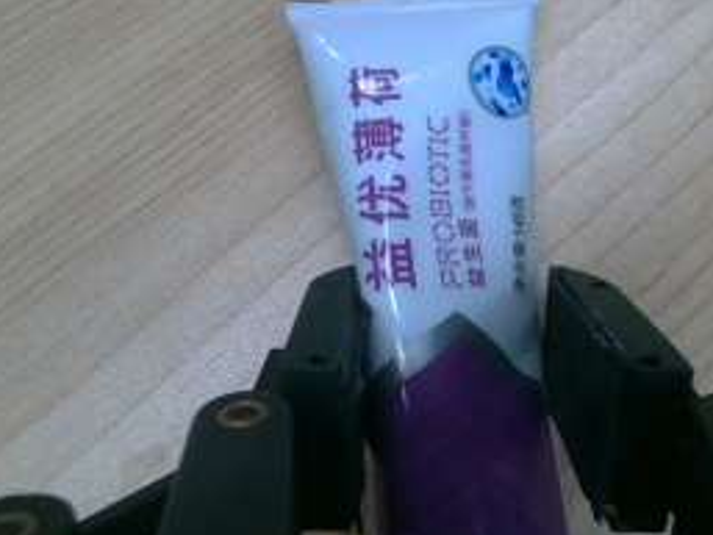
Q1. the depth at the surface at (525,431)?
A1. I'd say 0.079 metres.

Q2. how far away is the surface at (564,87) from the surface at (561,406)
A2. Best guess: 0.066 metres.

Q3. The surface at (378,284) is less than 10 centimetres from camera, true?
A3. yes

